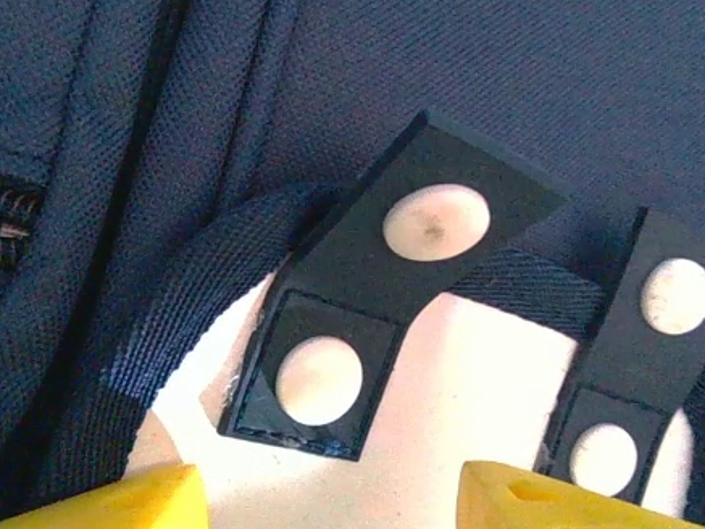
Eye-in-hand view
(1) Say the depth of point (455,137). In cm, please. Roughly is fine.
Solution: ~8 cm
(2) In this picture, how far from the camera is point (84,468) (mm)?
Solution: ~81 mm
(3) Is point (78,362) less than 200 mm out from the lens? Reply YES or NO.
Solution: YES
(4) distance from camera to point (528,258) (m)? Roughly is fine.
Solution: ~0.11 m
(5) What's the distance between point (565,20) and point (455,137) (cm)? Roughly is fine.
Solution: ~7 cm
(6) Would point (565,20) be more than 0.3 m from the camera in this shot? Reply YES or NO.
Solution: NO
